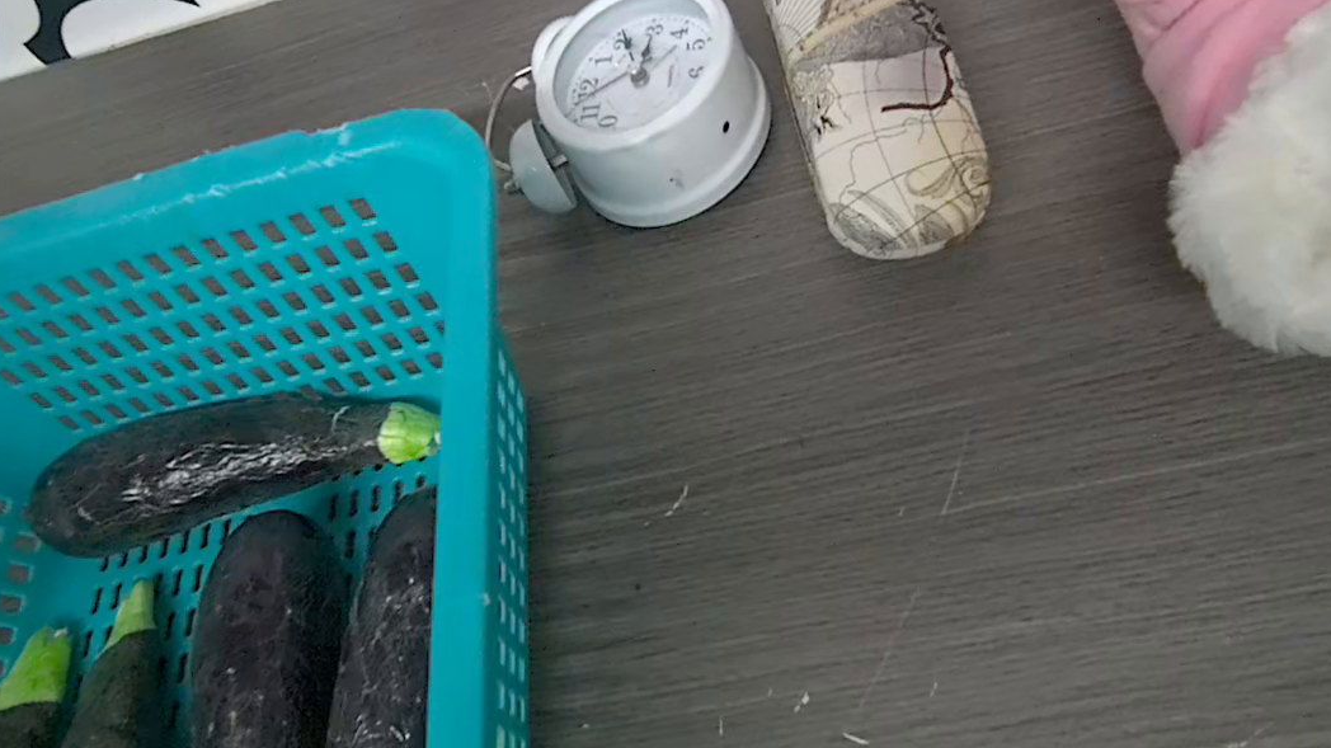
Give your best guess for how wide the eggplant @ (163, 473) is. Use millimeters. Just about 37 mm.
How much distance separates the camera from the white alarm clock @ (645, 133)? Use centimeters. 30.4 cm or so.
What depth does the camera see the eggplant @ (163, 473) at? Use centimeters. It's about 30.1 cm away.
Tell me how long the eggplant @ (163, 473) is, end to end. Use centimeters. 14.0 cm or so.
